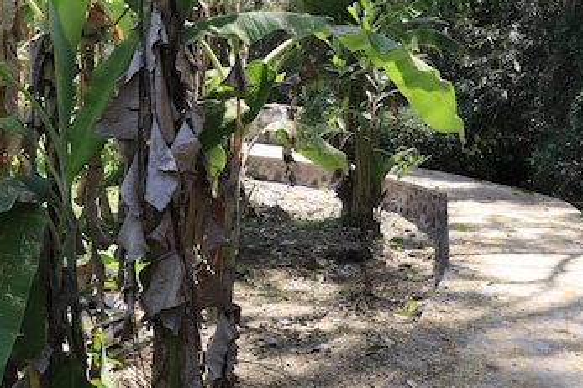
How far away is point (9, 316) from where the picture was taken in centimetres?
273

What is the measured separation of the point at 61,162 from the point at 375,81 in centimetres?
446

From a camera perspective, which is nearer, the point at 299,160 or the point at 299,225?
the point at 299,225

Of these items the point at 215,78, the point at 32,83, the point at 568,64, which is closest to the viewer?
the point at 32,83

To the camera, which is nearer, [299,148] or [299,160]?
[299,148]

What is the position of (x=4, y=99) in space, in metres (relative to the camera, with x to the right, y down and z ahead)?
(-1.46, -0.48, 4.32)

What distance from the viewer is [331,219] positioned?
29.9 ft

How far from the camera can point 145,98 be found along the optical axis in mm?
2731

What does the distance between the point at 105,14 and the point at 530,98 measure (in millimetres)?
7991

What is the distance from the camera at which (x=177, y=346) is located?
2.95m

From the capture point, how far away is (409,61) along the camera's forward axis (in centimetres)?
326

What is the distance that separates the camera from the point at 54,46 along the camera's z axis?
296 cm

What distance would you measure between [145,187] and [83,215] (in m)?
1.08

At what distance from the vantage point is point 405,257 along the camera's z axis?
793 centimetres

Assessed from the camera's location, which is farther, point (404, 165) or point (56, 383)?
point (404, 165)

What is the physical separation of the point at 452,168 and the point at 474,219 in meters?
4.17

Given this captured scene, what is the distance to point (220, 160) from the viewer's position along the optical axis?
3.44 metres

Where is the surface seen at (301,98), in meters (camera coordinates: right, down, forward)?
(0.15, -1.43, 12.85)

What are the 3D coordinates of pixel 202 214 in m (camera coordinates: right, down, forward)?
(-0.31, 0.07, 3.01)

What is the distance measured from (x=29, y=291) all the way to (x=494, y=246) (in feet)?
13.9

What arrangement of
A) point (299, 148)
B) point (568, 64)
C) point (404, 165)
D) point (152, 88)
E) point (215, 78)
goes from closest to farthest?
point (152, 88)
point (215, 78)
point (299, 148)
point (404, 165)
point (568, 64)

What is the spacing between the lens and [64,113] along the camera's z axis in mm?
3023

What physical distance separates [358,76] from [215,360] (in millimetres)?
4888
